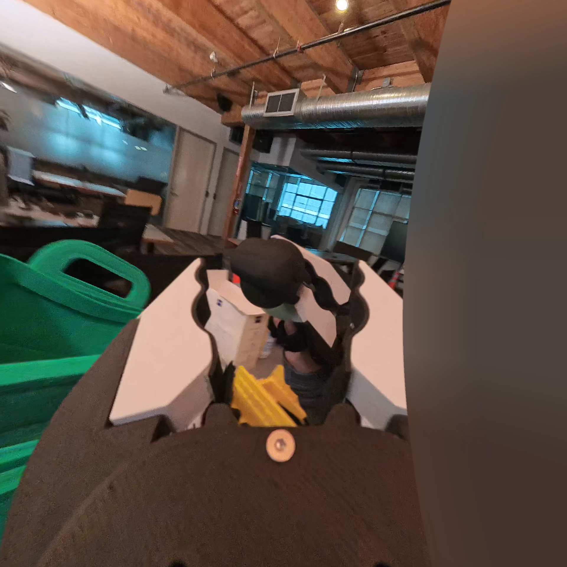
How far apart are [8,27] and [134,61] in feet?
5.426

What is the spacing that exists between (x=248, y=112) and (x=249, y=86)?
111.4cm

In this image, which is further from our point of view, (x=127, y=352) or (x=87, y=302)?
(x=87, y=302)

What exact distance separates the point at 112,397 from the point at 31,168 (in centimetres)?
383.2

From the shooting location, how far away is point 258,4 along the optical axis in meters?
2.340

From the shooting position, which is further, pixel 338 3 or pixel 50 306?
pixel 338 3

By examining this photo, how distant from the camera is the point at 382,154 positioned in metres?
4.937

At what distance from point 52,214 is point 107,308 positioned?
7.997 ft

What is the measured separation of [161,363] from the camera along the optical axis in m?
0.072

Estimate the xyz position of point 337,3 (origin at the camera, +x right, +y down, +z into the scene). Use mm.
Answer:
(510, -2633, 2241)

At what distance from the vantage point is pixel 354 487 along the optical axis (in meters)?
0.044

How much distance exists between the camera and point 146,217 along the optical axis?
2018mm

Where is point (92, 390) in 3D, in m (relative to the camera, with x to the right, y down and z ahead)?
(-0.052, 0.029, 0.064)

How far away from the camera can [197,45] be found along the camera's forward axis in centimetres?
403.3

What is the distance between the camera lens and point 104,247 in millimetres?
945

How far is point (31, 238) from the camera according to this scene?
71.1cm

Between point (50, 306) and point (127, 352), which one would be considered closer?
point (127, 352)

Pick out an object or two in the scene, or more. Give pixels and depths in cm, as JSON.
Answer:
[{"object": "green bin", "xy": [61, 322], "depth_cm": 38.7}, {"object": "white box", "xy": [236, 325], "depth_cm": 68.9}]
